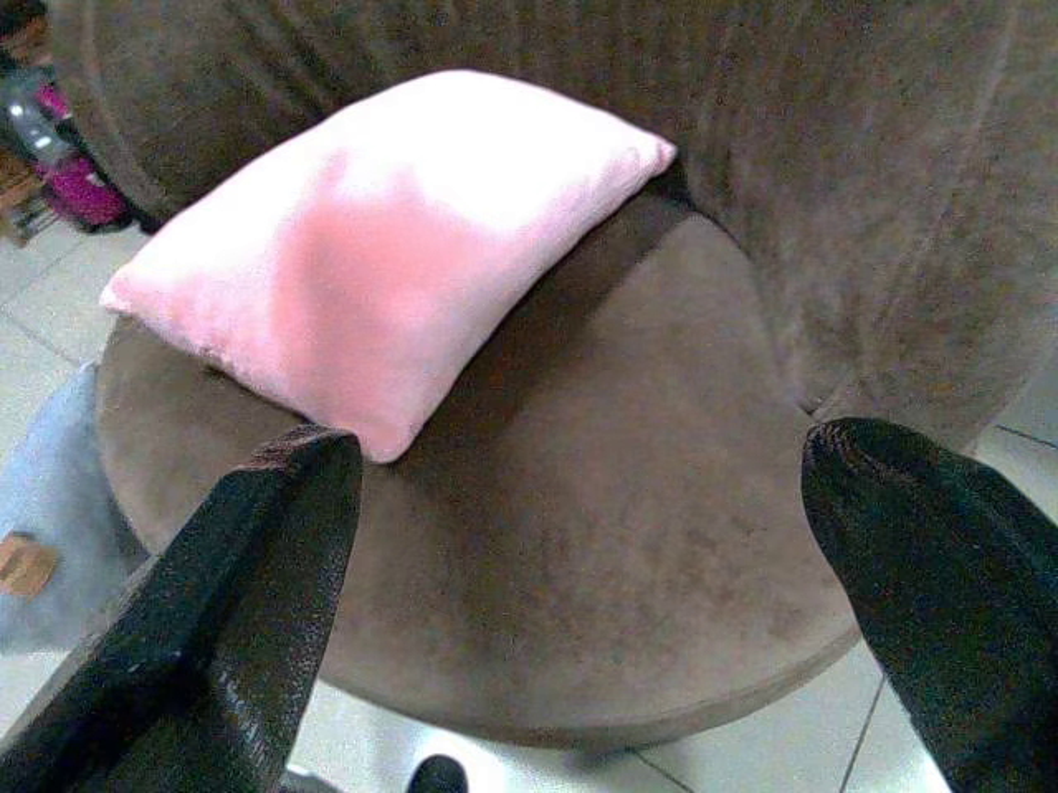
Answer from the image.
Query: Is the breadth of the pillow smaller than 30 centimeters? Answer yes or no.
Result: Yes.
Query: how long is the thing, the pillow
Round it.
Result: ~32 centimeters.
